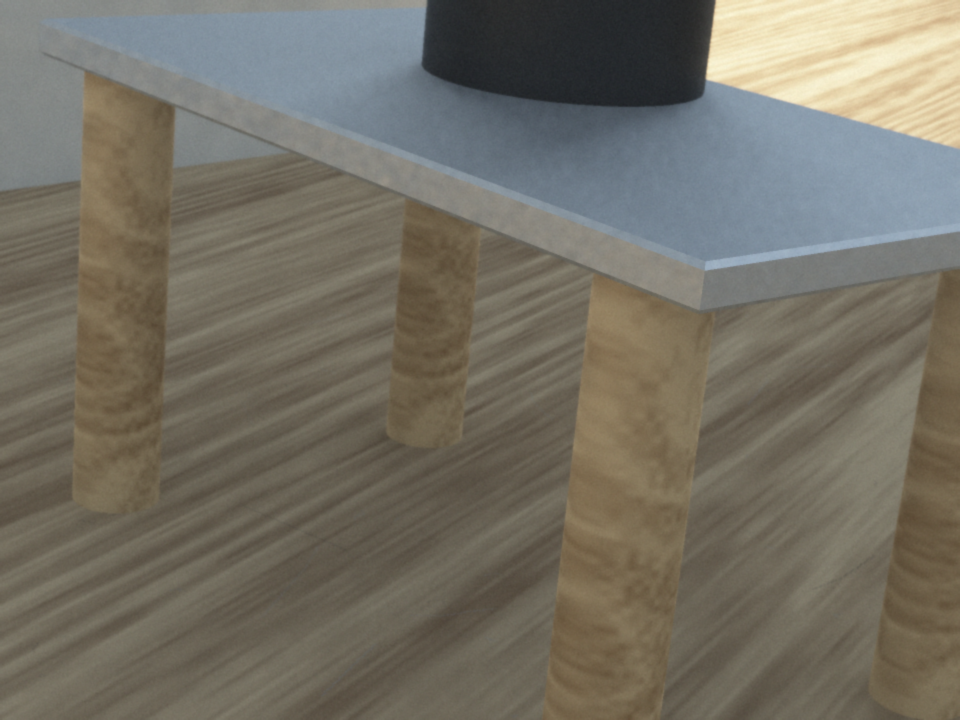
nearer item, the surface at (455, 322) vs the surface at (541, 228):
surface at (541, 228)
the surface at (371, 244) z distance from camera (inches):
26.6
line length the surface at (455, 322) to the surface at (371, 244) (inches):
7.6
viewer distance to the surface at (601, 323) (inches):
11.9
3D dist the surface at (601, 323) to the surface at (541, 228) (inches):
0.7
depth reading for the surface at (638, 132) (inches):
14.4
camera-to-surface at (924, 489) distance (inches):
14.6
